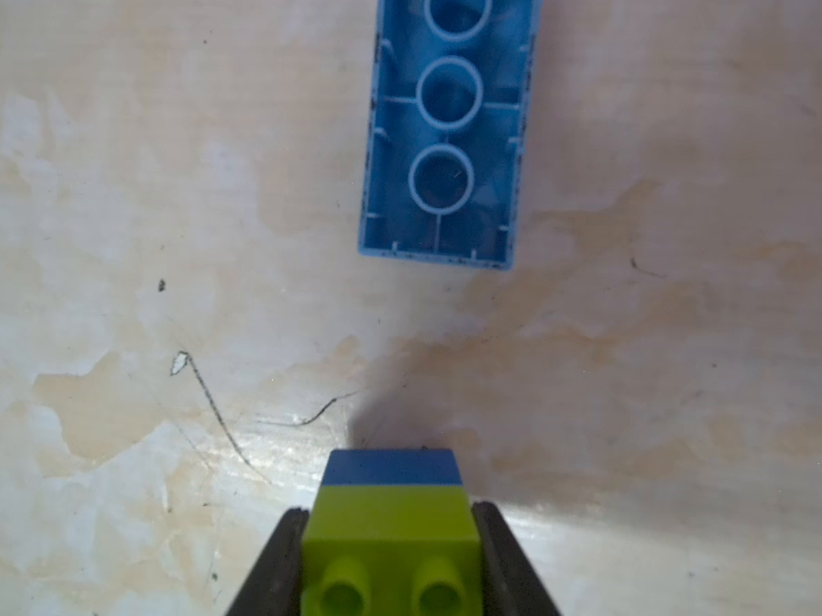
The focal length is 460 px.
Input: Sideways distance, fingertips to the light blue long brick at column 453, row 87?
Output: 1.2cm to the right
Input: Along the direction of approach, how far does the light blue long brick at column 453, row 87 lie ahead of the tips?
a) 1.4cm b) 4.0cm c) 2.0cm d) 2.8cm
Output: b) 4.0cm
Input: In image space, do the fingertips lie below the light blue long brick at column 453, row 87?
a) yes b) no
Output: a) yes
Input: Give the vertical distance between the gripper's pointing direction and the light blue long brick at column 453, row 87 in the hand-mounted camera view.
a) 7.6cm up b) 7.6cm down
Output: a) 7.6cm up
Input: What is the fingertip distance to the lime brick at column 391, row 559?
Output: 1.7cm
